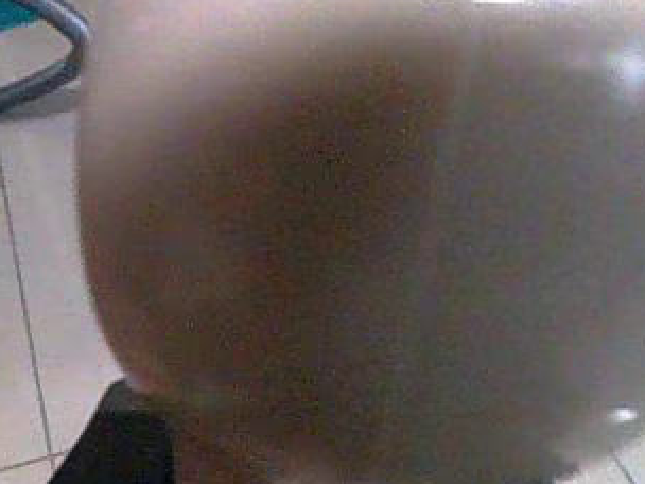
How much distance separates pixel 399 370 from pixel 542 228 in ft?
0.038

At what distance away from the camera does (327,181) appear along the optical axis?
50 millimetres

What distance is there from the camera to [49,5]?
0.972 meters

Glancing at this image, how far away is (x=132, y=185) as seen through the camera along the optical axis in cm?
5.2

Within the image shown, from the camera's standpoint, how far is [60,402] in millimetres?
868

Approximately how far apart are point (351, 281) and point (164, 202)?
1.2cm

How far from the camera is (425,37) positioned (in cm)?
4.8

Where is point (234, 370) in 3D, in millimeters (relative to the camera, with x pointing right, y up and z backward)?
(-6, -8, -56)

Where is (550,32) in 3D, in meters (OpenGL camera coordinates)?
(0.012, 0.011, -0.049)

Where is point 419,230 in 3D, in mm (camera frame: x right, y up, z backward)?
(5, 1, -50)

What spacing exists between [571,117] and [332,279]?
0.051ft

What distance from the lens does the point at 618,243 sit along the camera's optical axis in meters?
0.052

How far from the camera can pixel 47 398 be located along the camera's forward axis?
871 mm

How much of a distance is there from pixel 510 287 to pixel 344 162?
0.47 inches

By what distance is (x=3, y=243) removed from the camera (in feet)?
3.320

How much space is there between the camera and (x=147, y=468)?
2.82 inches
